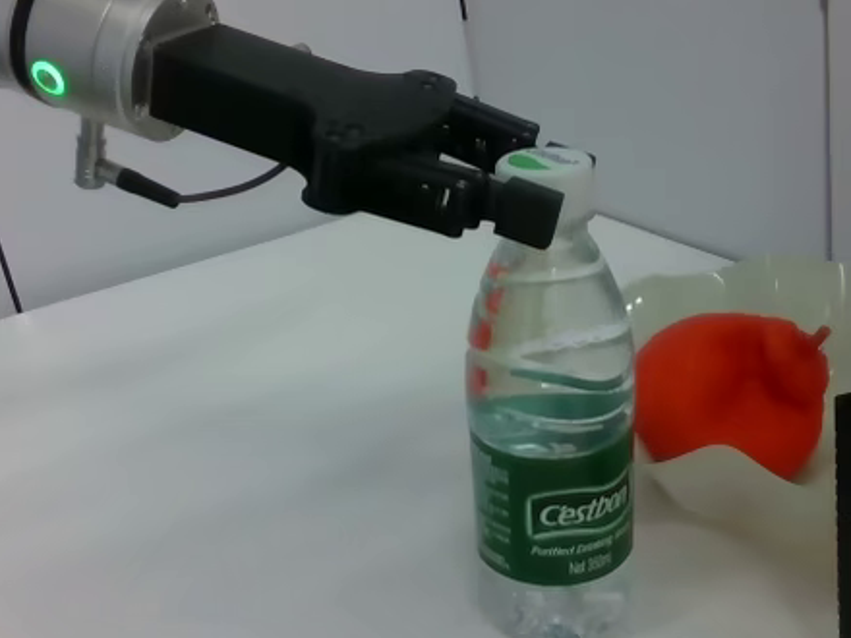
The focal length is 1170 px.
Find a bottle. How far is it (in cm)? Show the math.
Location: (552, 352)
Edge pixels: (469, 394), (633, 394)
Span in the image = 633 - 469 = 164 px
Real span ≈ 5.8 cm
Depth = focal length · real span / span in the image = 1170 · 5.8 / 164 = 41.4 cm
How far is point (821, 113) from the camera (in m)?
0.67
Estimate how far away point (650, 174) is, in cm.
83.2
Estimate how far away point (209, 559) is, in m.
0.54
